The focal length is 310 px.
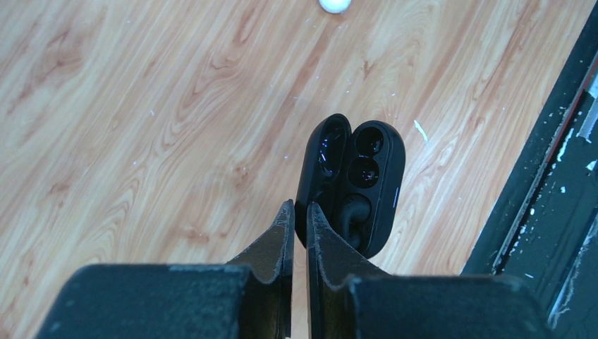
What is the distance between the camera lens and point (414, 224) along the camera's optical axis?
34.7 cm

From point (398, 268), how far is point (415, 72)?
0.759 feet

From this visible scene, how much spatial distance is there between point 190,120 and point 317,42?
0.600ft

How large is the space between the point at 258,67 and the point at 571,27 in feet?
1.246

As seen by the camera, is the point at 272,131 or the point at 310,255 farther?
the point at 272,131

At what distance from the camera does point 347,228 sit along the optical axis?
132 mm

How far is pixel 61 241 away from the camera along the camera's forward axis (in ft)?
1.188

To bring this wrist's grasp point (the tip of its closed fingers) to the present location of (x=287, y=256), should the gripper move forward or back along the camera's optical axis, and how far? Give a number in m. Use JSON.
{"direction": "back", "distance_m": 0.062}

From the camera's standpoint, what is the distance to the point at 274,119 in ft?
1.201

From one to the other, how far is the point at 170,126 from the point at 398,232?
0.981 ft

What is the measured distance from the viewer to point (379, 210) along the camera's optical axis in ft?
0.424

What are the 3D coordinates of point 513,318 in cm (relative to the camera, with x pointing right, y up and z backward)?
(2.2, -1.5, -3.1)

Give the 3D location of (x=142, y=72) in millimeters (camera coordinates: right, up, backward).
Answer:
(-204, 125, -379)

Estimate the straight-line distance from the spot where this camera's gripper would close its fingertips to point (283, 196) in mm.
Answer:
209

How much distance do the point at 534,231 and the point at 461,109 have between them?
0.160 metres

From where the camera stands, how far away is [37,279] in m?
0.359

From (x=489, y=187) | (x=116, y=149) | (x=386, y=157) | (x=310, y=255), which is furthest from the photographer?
(x=116, y=149)

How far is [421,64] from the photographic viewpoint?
36.5cm

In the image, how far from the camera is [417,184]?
351mm

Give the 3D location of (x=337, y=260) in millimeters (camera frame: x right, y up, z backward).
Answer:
(9, -23, -80)

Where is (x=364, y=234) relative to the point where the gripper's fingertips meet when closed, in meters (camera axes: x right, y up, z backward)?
(0.027, -0.009, 0.018)

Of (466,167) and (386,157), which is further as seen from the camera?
(466,167)

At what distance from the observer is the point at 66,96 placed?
380 mm

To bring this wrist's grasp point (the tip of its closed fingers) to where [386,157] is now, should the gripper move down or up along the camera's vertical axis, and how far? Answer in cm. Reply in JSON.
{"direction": "up", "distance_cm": 2.4}

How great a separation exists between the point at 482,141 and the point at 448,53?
0.114 metres

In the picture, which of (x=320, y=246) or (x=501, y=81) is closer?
(x=320, y=246)

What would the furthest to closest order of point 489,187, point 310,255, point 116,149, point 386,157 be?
point 116,149
point 489,187
point 386,157
point 310,255
